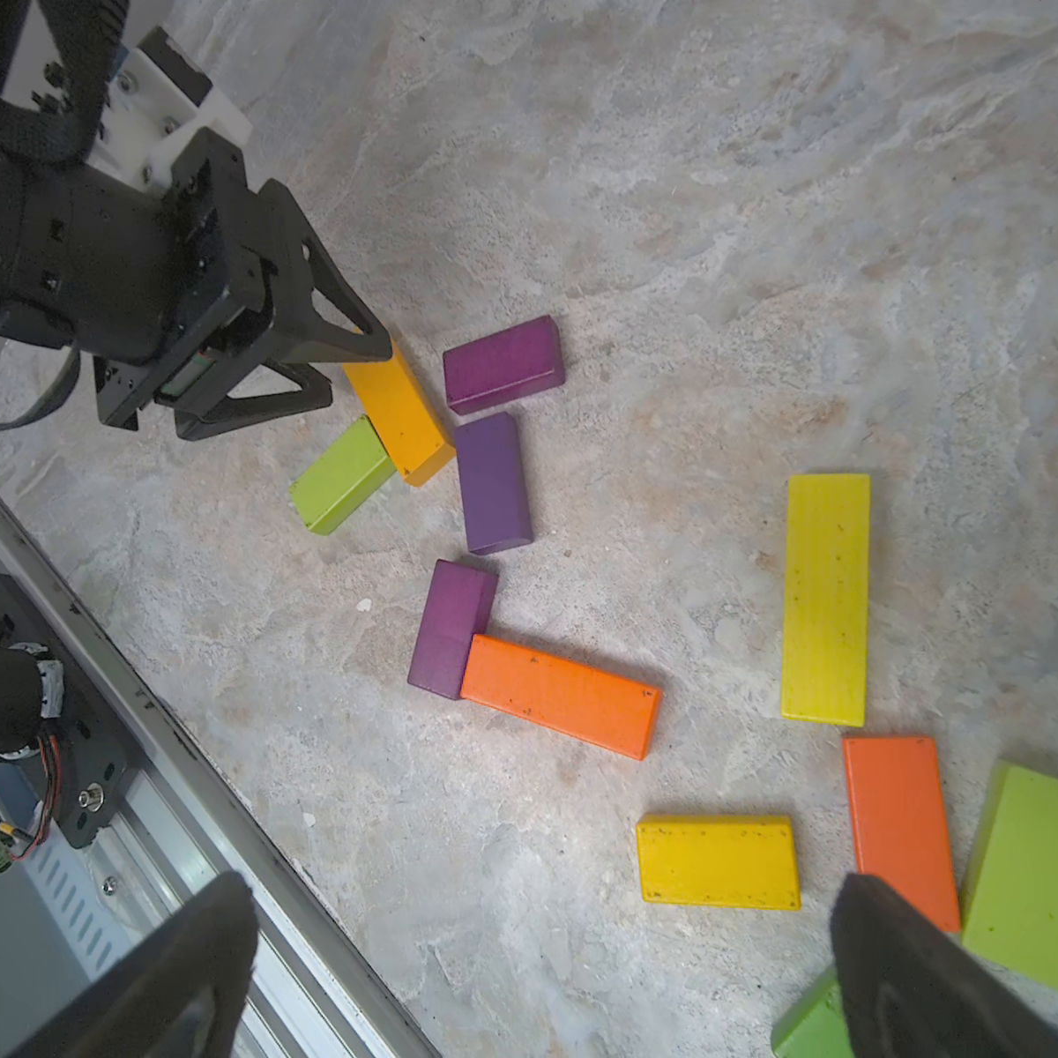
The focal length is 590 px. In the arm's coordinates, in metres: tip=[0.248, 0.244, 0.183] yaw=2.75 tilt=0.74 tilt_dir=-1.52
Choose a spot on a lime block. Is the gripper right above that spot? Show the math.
Lime block: pixel (1042, 869)
Going straight down, the gripper lands at: (692, 765)
Offset right in the picture: about 0.115 m
Offset up in the picture: about -0.024 m
Picture right, in the arm's axes = (cos(yaw), sin(yaw)) = (cos(2.75), sin(2.75)) = (-0.924, 0.382)
Picture up, in the arm's axes = (-sin(yaw), cos(yaw)) = (-0.382, -0.924)
Move = offset right * picture right + offset up * picture up = 0.115 * (-0.924, 0.382) + (-0.024) * (-0.382, -0.924) = (-0.097, 0.066) m
Target = tip + move = (0.248, 0.244) + (-0.097, 0.066) = (0.151, 0.310) m
Distance to move = sqrt((-0.097)^2 + 0.066^2) = 0.117 m
Lined up (within 0.02 m)? 0.117 >= 0.02, so no
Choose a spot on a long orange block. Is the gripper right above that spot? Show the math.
Long orange block: pixel (562, 696)
Going straight down, the gripper lands at: (692, 765)
Offset right in the picture: about -0.054 m
Offset up in the picture: about 0.026 m
Picture right, in the arm's axes = (cos(yaw), sin(yaw)) = (cos(2.75), sin(2.75)) = (-0.924, 0.382)
Picture up, in the arm's axes = (-sin(yaw), cos(yaw)) = (-0.382, -0.924)
Move = offset right * picture right + offset up * picture up = -0.054 * (-0.924, 0.382) + 0.026 * (-0.382, -0.924) = (0.040, -0.045) m
Target = tip + move = (0.248, 0.244) + (0.040, -0.045) = (0.288, 0.199) m
Distance to move = sqrt(0.040^2 + (-0.045)^2) = 0.060 m
Lined up (within 0.02 m)? 0.060 >= 0.02, so no
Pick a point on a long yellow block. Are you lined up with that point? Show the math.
Long yellow block: pixel (827, 595)
Going straight down, the gripper lands at: (692, 765)
Offset right in the picture: about 0.056 m
Offset up in the picture: about 0.063 m
Picture right, in the arm's axes = (cos(yaw), sin(yaw)) = (cos(2.75), sin(2.75)) = (-0.924, 0.382)
Picture up, in the arm's axes = (-sin(yaw), cos(yaw)) = (-0.382, -0.924)
Move = offset right * picture right + offset up * picture up = 0.056 * (-0.924, 0.382) + 0.063 * (-0.382, -0.924) = (-0.076, -0.037) m
Target = tip + move = (0.248, 0.244) + (-0.076, -0.037) = (0.172, 0.207) m
Distance to move = sqrt((-0.076)^2 + (-0.037)^2) = 0.085 m
Lined up (within 0.02 m)? 0.085 >= 0.02, so no
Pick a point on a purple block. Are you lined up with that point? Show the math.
Purple block: pixel (450, 626)
Going straight down, the gripper lands at: (692, 765)
Offset right in the picture: about -0.112 m
Offset up in the picture: about 0.057 m
Picture right, in the arm's axes = (cos(yaw), sin(yaw)) = (cos(2.75), sin(2.75)) = (-0.924, 0.382)
Picture up, in the arm's axes = (-sin(yaw), cos(yaw)) = (-0.382, -0.924)
Move = offset right * picture right + offset up * picture up = -0.112 * (-0.924, 0.382) + 0.057 * (-0.382, -0.924) = (0.082, -0.095) m
Target = tip + move = (0.248, 0.244) + (0.082, -0.095) = (0.330, 0.149) m
Distance to move = sqrt(0.082^2 + (-0.095)^2) = 0.125 m
Lined up (within 0.02 m)? 0.125 >= 0.02, so no
